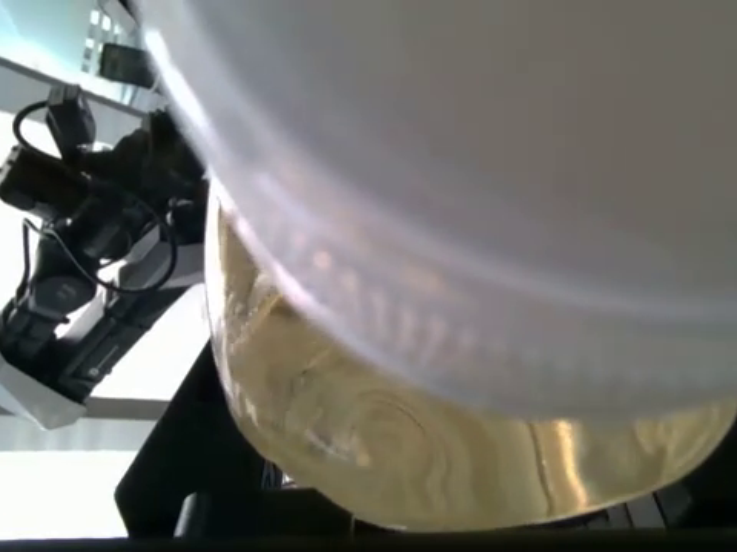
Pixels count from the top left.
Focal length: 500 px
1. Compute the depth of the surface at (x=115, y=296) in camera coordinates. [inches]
26.6
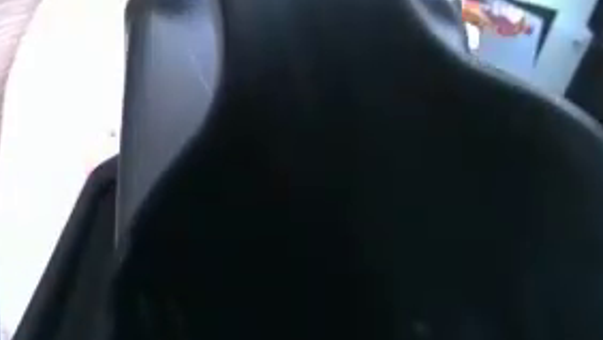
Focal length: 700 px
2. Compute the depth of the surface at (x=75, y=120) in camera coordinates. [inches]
16.3
